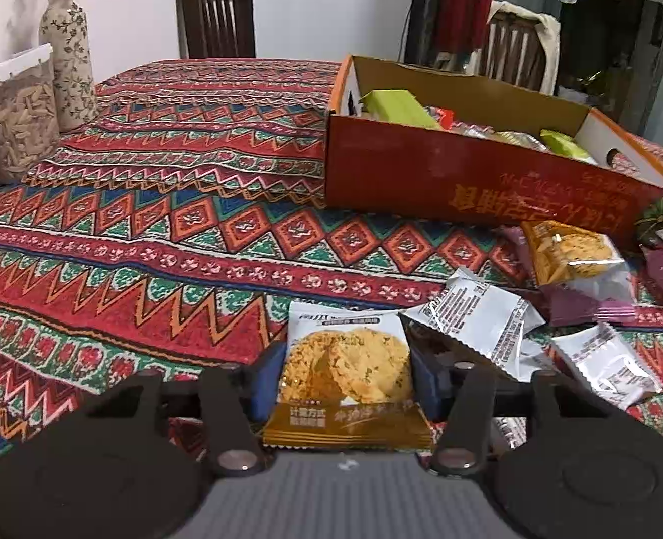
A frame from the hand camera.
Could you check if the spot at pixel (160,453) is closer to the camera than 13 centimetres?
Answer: yes
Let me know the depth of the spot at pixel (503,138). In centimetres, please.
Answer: 36.5 centimetres
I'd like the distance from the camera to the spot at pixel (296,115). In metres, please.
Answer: 0.392 metres
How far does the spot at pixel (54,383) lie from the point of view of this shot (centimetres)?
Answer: 14.2 centimetres
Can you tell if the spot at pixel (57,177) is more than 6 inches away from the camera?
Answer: yes
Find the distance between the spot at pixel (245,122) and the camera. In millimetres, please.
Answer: 366 millimetres
